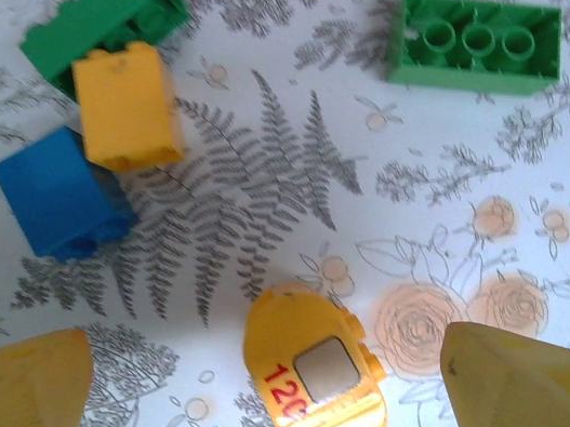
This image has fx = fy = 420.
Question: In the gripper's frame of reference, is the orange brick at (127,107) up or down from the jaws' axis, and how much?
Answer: 3.3 cm up

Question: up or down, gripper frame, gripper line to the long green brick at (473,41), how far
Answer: 5.3 cm up

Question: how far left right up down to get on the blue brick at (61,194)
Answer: 7.3 cm left; 0.5 cm up

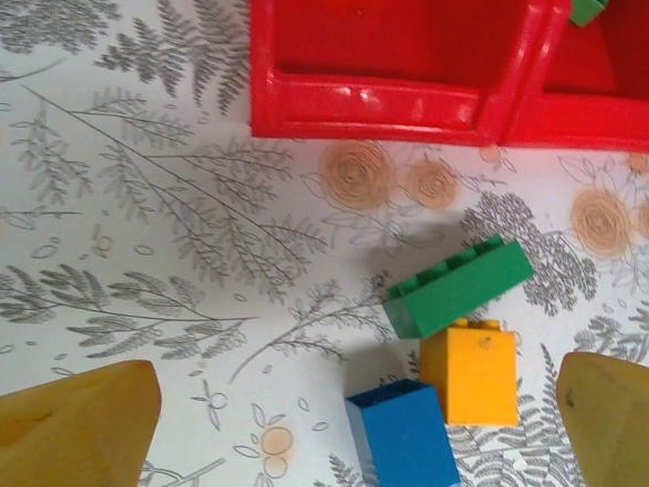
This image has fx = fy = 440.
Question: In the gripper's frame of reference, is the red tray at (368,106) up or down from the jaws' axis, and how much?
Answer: 3.2 cm up

